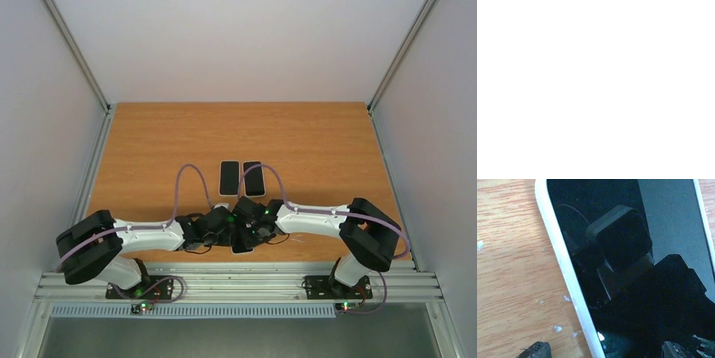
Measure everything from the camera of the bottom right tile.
Under 6 centimetres from the camera, the phone at x=652, y=253?
No

How far does pixel x=582, y=307 lie from the point of view of this shot?
Its depth is about 9.1 centimetres.

Between the phone at x=652, y=253 and pixel x=625, y=199, what's the distance?
I'd say 2.7 centimetres.

Straight-line distance, pixel x=660, y=325 to pixel x=582, y=307?
roughly 4.0 centimetres

How far is pixel x=647, y=310 from where the picture was taken?
Pixel x=647, y=310 sits about 10.2 centimetres away.

depth from camera for pixel x=660, y=325
It's roughly 10.4 centimetres from the lens.

